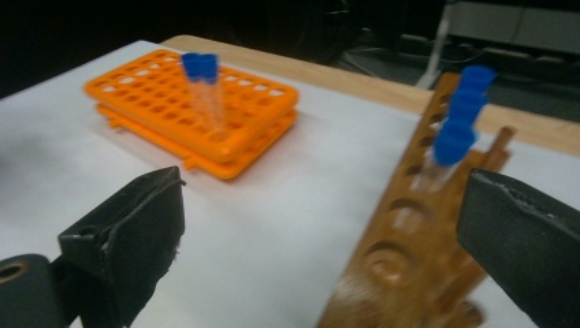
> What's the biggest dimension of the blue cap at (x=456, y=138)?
About 2.2 cm
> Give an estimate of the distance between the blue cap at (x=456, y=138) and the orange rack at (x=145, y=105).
About 30.6 cm
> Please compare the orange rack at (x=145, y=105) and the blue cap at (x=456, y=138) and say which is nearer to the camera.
The blue cap
